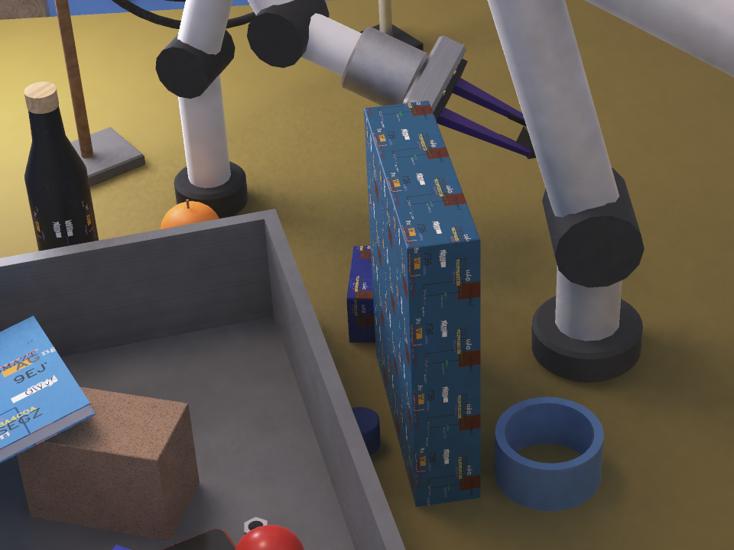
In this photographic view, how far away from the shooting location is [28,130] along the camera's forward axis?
1.938m

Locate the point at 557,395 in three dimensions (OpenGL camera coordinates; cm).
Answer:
(17.5, -11.1, -152.7)

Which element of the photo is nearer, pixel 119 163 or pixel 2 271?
pixel 2 271

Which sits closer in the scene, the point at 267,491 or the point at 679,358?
the point at 267,491

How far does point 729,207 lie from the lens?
175.5cm

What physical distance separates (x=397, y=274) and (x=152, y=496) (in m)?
0.274

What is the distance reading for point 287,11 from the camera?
5.151 ft

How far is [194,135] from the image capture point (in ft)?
5.659

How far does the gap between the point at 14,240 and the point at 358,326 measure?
0.415 metres

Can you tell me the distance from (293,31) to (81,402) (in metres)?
0.430

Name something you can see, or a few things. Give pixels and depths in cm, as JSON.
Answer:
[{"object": "bottle", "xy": [56, 176], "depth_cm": 158.1}, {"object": "box", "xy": [116, 467], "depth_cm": 135.7}]

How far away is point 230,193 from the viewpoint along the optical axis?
1.758m

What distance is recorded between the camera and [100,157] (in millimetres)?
1856

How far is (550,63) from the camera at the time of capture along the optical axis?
1.355 m

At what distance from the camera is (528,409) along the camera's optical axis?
1448mm

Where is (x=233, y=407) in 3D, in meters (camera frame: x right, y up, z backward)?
(-0.123, -0.122, -1.528)

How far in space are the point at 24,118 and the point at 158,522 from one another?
733 mm

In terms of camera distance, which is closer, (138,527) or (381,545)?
(381,545)
